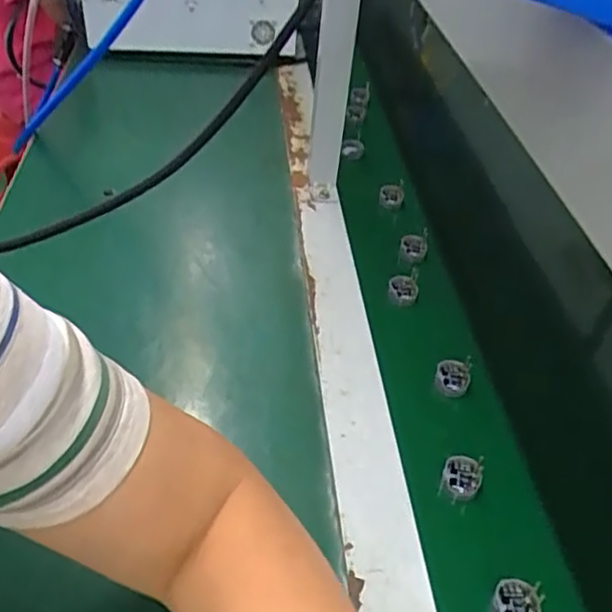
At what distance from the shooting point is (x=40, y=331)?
26.3 centimetres

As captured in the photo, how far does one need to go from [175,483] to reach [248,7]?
816 millimetres

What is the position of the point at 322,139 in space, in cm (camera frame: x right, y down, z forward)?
(1.9, -18.9, 74.2)

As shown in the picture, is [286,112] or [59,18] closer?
[286,112]

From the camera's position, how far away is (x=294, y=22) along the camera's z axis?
0.977 m

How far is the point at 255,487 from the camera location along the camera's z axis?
0.319 m

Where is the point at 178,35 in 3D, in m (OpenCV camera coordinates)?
(-0.190, -0.401, 0.972)

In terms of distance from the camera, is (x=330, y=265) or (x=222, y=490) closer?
(x=222, y=490)

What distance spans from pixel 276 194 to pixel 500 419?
332mm

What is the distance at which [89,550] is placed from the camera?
0.295m

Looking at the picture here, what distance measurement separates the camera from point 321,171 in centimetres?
76.2

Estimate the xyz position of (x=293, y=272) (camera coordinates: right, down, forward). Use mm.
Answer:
(-11, -31, 611)

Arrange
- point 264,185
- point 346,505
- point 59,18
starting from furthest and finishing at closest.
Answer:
point 59,18 → point 264,185 → point 346,505

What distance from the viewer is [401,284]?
1.976 ft

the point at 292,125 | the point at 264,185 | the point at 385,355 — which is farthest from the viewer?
the point at 292,125

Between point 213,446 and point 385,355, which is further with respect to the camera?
point 385,355

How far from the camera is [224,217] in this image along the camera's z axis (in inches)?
26.88

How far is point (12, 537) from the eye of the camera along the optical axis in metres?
0.400

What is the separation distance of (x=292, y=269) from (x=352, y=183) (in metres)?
0.208

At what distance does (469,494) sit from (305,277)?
0.252 metres

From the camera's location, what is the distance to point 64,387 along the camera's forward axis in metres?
0.257

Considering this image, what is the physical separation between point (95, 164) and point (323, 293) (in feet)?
1.952

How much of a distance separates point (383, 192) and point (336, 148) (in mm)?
71
